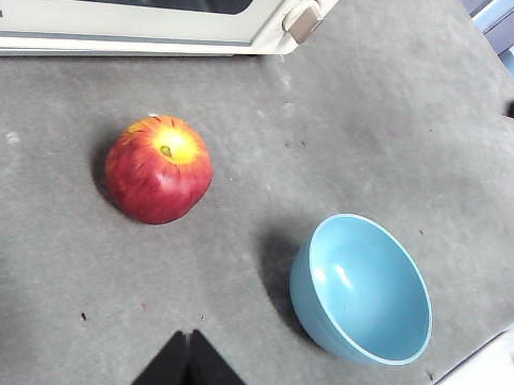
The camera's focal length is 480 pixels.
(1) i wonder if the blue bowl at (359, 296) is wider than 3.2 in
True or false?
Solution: True.
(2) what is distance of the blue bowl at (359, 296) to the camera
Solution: 0.427 m.
